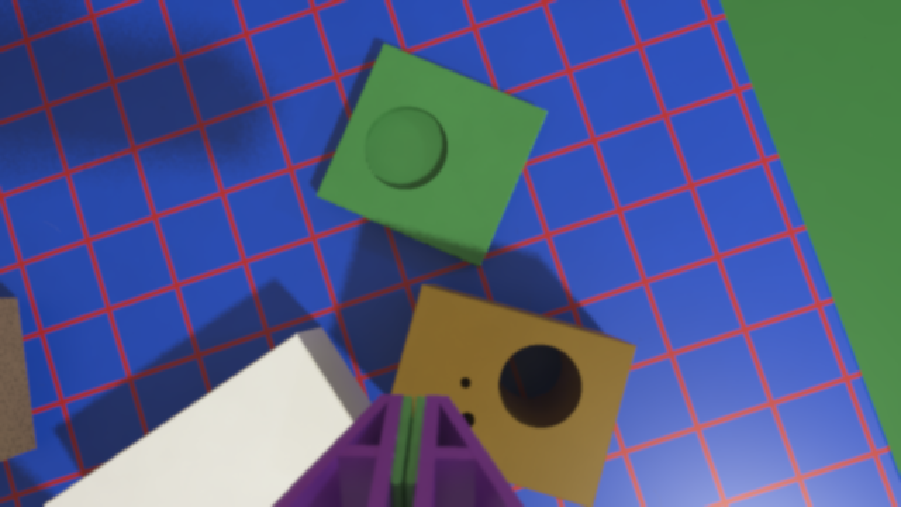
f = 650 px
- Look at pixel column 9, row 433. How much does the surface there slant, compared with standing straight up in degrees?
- ~0°
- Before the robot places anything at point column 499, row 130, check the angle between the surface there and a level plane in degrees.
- ~0°
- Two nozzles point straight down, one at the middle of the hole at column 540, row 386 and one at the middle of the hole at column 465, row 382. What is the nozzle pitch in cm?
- ~2.9 cm
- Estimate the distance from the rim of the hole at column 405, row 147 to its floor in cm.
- ~0.7 cm
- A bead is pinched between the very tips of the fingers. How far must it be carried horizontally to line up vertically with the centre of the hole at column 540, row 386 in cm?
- ~3.7 cm
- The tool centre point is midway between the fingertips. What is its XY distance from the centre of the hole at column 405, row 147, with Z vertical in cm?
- ~9.8 cm
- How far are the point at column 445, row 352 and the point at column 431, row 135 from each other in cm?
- ~11.9 cm
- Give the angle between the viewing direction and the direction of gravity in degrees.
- ~4°
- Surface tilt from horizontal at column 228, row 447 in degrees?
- ~0°
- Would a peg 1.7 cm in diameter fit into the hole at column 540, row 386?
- yes
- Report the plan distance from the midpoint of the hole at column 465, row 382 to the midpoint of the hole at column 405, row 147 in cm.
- ~11.0 cm
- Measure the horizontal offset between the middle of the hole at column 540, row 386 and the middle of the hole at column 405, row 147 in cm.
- ~12.2 cm
